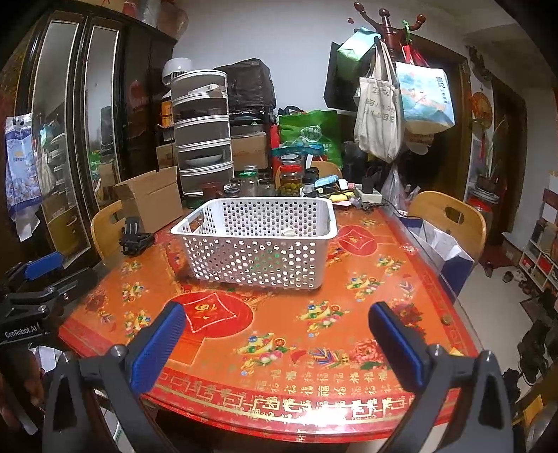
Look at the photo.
1. Estimate how far from the lens the spot at (412, 214) is. In centimeters, please. Just the number.
79
2. Estimate how far from the lens the spot at (266, 106) is. In centimeters, please. Just the number.
118
3. Estimate how far from the lens the spot at (352, 164) is. In centimeters, please. Just the number.
130
4. Estimate how far from the lens the spot at (140, 152) is. In centimeters, please. Just the number.
114
5. Estimate how far from the lens the spot at (411, 124) is. In centimeters, please. Just the number.
75
6. Estimate how far from the lens the spot at (193, 123) is. In centimeters, please. Just the number.
72
7. Depth to the spot at (320, 394), please. In centimeters, please. Just the number.
21
8. How far does the spot at (140, 152) sit from the spot at (411, 124)? In centimeters, please. Just the number.
152
